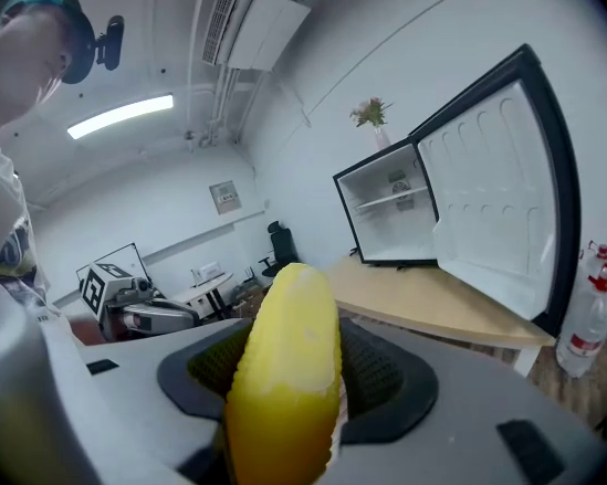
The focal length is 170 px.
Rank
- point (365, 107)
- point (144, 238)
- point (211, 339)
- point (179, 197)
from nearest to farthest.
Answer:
point (211, 339) < point (365, 107) < point (144, 238) < point (179, 197)

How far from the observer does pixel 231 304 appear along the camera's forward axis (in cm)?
276.9

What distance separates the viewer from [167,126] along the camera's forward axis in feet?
5.806

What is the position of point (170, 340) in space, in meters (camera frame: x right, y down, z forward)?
(-0.055, 0.042, 0.053)

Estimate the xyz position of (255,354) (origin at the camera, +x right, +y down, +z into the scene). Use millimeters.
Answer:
(-23, 55, 72)

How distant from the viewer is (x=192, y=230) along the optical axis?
2.545 metres

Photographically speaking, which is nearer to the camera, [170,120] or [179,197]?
[170,120]

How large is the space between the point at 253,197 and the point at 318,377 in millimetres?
3444

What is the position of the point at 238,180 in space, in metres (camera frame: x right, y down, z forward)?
(-1.287, -1.226, 3.043)

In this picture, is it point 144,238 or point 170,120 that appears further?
point 144,238

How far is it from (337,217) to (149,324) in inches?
73.96

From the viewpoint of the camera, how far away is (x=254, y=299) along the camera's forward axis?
2.722 metres

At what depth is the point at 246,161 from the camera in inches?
124.02

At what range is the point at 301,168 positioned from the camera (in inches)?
80.68

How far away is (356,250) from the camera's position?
109.0 centimetres

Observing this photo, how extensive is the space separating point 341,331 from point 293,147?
231.1 centimetres

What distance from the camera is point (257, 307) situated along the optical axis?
262.0 centimetres

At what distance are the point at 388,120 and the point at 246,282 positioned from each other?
9.708ft

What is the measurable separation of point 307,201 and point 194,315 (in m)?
2.142

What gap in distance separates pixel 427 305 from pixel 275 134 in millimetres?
2581

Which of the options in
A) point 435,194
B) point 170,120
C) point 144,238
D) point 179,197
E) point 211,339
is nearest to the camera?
point 211,339

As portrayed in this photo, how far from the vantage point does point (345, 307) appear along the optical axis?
0.644 metres

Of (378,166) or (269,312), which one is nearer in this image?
(269,312)
